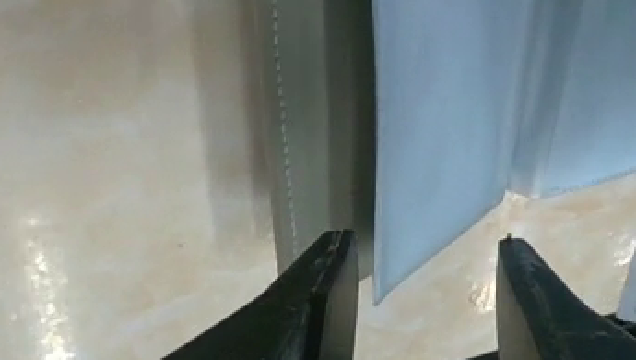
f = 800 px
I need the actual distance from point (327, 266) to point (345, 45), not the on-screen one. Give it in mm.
54
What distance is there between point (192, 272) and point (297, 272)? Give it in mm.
99
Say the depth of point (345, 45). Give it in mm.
161
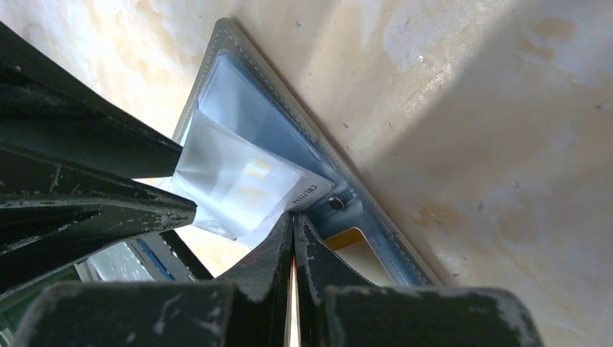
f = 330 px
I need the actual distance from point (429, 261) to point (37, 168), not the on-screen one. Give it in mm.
119
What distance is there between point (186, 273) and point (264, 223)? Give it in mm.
203
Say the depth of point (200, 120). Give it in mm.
135
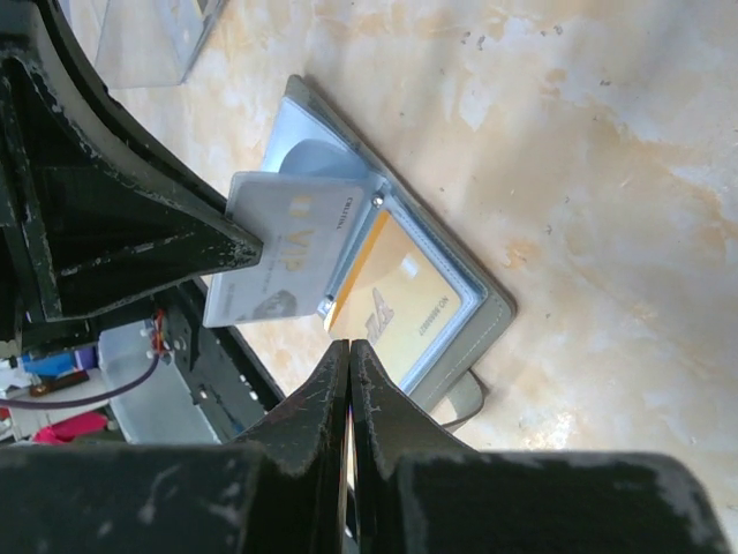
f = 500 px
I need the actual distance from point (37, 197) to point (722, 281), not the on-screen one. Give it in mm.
187
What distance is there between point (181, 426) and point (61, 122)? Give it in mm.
536
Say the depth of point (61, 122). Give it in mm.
124
